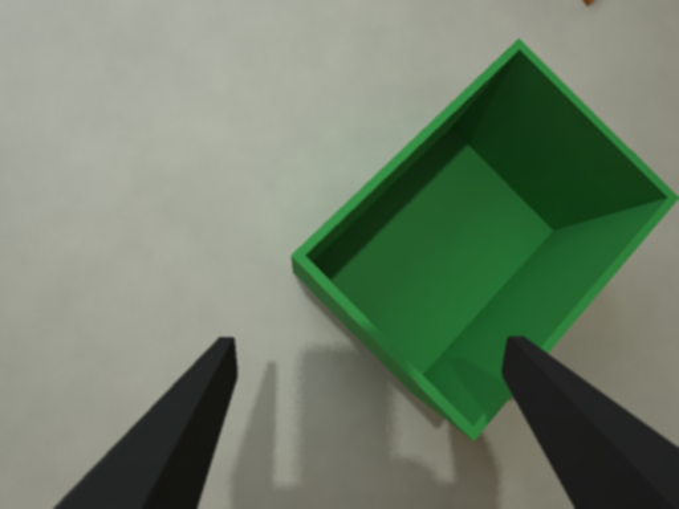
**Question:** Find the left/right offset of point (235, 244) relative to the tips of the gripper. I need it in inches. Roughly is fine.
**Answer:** The left/right gap between the gripper fingers and point (235, 244) measures 2 in to the left.

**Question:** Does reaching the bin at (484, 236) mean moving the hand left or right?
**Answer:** Measured against the claw, the bin at (484, 236) lies right.

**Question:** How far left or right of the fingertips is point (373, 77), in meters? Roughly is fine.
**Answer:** The lateral move that lines the hand up with point (373, 77) is 0.01 m to the right.

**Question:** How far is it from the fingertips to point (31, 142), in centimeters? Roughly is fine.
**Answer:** The distance separating point (31, 142) from the fingertips is 19 cm.

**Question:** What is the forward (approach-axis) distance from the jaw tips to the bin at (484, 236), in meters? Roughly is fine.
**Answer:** Only counting the approach direction, the bin at (484, 236) is forward of the fingertip plane by 0.10 m.

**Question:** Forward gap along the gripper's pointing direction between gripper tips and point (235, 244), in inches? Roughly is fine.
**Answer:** The remaining forward travel before the fingers are even with point (235, 244) is 4 in.

